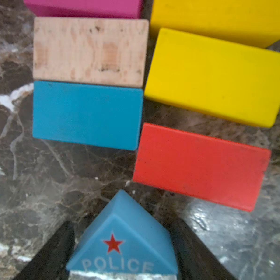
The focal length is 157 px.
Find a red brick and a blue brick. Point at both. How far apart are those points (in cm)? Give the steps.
Red brick: pixel (200, 167), depth ≈ 7.7 cm
Blue brick: pixel (88, 113), depth ≈ 8.2 cm
Gap across the image ≈ 6.2 cm
Depth gap = 8.2 − 7.7 = 0.5 cm
Straight-line distance = √(gap across the image² + depth gap²) = √(6.2² + 0.5²) = 6.2 cm
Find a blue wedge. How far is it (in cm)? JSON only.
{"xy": [123, 242], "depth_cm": 7.2}
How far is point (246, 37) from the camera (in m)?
0.07
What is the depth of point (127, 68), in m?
0.08
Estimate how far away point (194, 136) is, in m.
0.08
